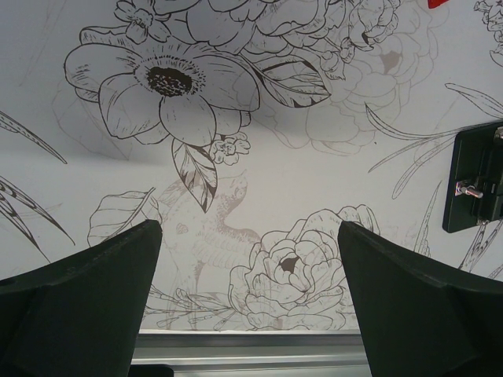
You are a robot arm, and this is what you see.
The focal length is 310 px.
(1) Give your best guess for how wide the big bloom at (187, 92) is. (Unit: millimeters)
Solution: I'd say 52 millimeters.
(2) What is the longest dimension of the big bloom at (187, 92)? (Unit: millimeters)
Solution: It measures roughly 98 millimeters.
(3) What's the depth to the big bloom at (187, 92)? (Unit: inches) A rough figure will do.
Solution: 7 inches from the camera.
